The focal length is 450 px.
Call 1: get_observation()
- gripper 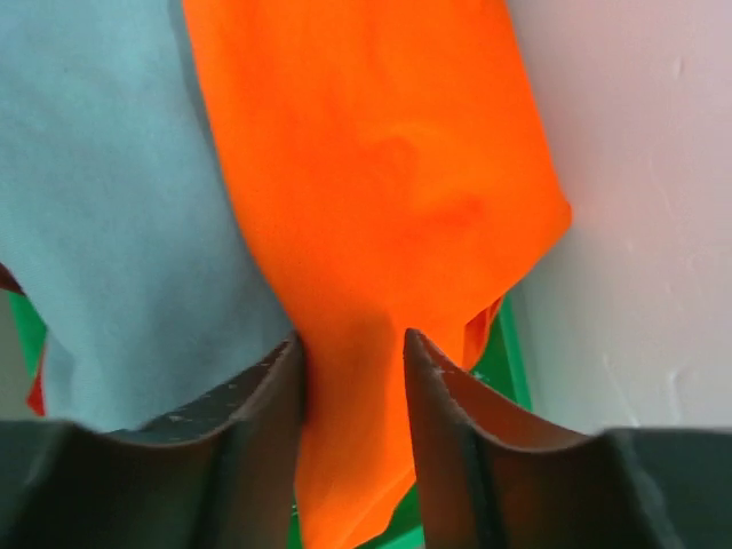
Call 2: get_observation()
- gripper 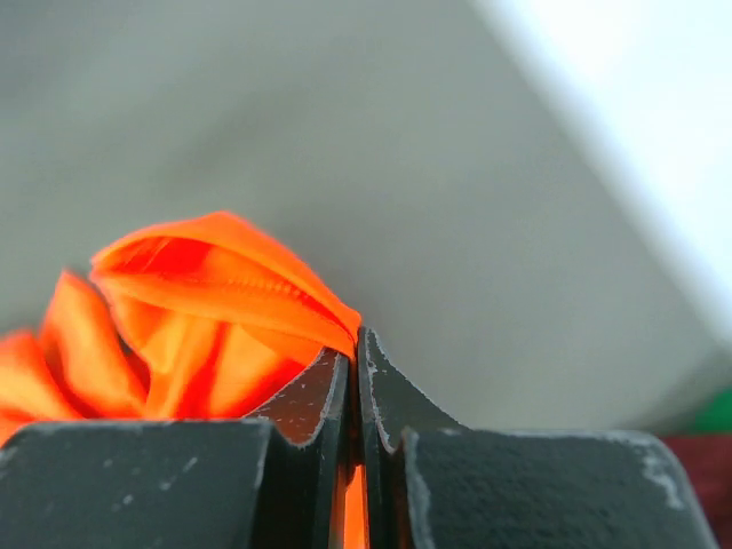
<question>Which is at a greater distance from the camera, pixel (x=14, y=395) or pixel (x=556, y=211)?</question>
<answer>pixel (x=556, y=211)</answer>
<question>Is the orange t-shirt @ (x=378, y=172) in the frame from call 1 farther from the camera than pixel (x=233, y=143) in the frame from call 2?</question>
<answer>no</answer>
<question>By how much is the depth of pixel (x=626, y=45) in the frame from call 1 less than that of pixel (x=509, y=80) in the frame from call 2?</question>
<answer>176 mm</answer>
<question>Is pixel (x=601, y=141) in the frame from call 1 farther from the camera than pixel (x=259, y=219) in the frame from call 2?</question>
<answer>no</answer>
